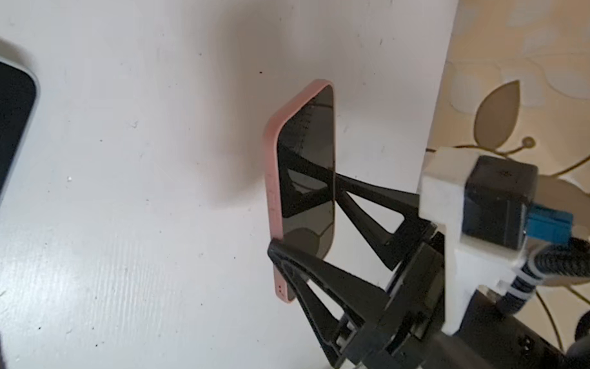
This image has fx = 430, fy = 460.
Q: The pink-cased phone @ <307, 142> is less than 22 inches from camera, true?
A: Yes.
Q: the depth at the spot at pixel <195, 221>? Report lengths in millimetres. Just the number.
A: 343
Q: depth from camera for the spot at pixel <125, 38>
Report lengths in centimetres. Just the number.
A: 24.4
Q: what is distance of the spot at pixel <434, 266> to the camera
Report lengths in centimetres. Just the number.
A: 30.6
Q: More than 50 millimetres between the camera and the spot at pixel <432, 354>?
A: Yes.
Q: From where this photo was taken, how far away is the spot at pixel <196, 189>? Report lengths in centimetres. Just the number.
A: 33.4
